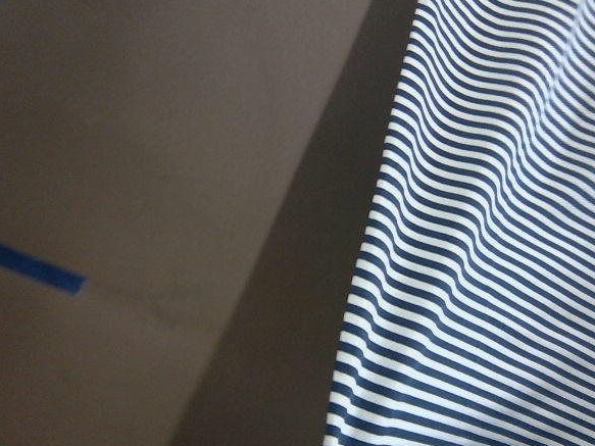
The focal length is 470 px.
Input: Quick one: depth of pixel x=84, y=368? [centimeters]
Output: 22.3 centimeters or so.
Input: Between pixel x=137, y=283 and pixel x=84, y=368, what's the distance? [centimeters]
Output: roughly 4.8 centimeters
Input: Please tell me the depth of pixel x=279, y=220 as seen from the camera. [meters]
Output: Its depth is about 0.233 meters.
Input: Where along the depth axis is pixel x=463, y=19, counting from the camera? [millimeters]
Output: That's 236 millimeters.
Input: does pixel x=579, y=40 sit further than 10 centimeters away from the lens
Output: Yes.
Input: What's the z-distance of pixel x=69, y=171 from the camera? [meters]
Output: Somewhere near 0.225 meters.
